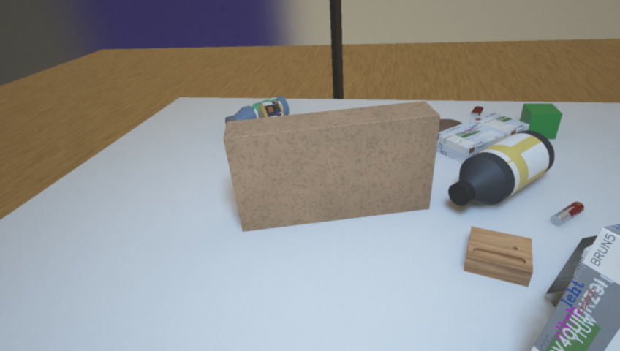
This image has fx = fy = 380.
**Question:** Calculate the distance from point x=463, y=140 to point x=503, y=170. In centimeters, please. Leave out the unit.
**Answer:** 15.1

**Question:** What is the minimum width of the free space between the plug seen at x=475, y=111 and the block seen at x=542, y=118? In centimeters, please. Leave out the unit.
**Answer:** 7.8

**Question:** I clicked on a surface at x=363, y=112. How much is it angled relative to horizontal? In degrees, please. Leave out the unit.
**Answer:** 0

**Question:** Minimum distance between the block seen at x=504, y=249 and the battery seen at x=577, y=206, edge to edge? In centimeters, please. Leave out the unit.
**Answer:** 6.9

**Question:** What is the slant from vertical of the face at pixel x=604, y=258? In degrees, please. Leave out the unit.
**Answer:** 17

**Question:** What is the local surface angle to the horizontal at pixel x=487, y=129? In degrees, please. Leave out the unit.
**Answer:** 0

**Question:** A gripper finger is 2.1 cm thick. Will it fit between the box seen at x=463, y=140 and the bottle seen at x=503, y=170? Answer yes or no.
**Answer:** yes

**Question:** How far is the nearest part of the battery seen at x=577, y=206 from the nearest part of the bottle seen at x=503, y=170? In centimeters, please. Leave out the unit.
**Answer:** 5.1

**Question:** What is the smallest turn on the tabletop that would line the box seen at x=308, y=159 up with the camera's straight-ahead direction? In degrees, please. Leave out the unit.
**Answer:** 86

